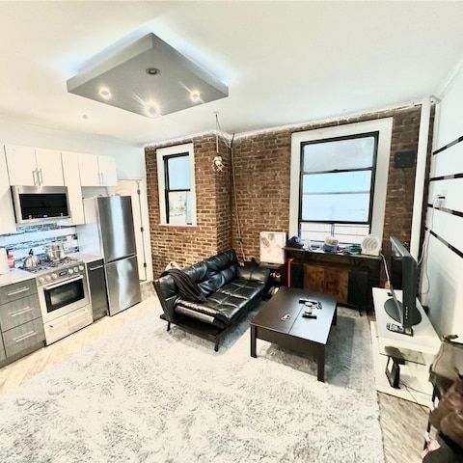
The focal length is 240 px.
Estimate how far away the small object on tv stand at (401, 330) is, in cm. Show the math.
Edges: (386, 326), (413, 332)
True size ≈ 25.4 cm
Size in the image = sqrt((413 - 386)^2 + (332 - 326)^2) = 28 px
Depth = focal length * true size / size in the image = 240 * 25.4 / 28 = 217.7 cm
